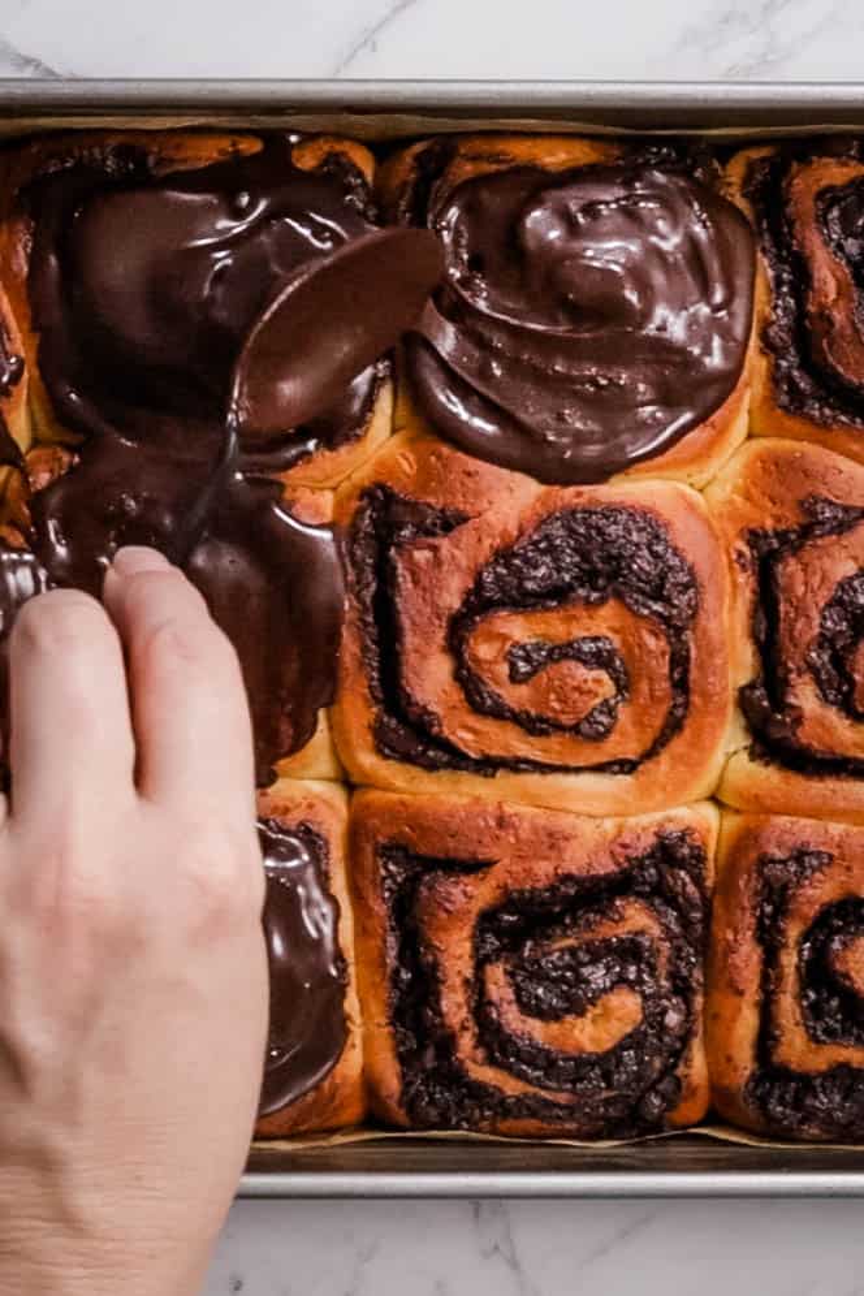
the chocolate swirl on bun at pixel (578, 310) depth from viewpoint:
47.3 cm
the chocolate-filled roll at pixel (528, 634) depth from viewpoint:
47.8 cm
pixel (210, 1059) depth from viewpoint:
35.7 cm
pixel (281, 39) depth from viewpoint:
50.1 cm
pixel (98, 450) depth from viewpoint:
47.4 cm
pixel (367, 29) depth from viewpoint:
50.5 cm
